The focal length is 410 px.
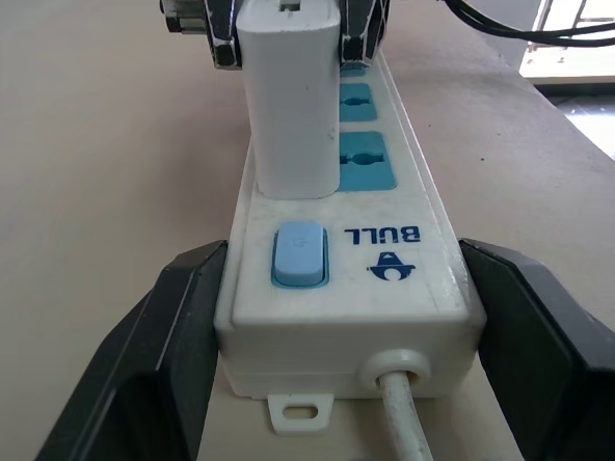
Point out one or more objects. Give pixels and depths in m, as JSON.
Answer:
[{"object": "strip", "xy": [344, 287], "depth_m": 0.091}]

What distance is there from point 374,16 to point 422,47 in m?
0.230

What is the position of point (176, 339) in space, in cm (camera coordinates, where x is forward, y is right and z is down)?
(6.5, -2.1, 1.7)

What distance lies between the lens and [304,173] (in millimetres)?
108

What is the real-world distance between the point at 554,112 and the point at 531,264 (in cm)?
18.0

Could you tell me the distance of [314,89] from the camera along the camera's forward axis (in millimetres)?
91

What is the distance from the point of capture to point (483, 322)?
83mm

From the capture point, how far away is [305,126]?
0.323 ft

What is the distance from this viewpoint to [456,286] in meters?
0.089

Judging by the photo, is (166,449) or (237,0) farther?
(237,0)

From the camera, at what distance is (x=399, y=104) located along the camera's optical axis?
0.505 ft

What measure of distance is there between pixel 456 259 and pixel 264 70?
61mm

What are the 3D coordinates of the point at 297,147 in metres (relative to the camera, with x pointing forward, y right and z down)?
(0.103, -0.003, -0.021)

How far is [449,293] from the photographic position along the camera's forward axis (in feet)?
0.286

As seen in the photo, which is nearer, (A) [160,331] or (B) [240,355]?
(A) [160,331]

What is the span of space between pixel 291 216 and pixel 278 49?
1.64 inches

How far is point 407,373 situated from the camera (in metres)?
0.095

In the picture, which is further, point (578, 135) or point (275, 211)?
point (578, 135)
